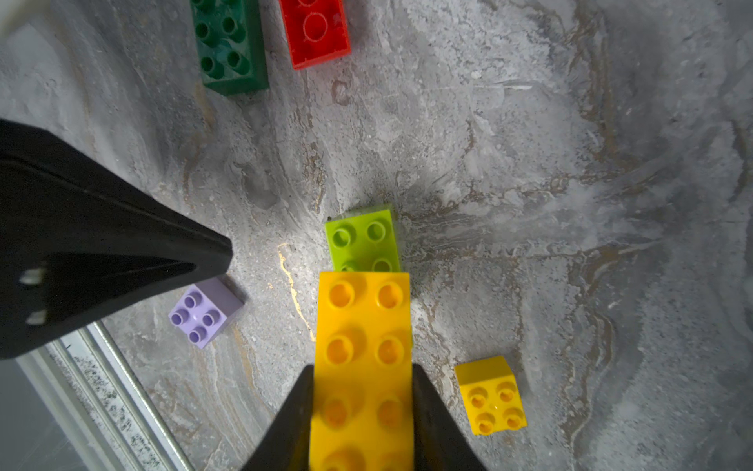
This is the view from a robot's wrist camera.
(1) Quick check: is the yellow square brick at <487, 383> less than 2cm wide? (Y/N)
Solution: N
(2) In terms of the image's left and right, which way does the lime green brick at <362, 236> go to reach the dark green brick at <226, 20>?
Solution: left
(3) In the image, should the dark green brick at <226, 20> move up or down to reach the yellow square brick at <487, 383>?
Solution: down
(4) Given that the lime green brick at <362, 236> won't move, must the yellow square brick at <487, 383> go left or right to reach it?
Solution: left
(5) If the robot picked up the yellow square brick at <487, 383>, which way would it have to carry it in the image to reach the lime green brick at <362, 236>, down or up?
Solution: up
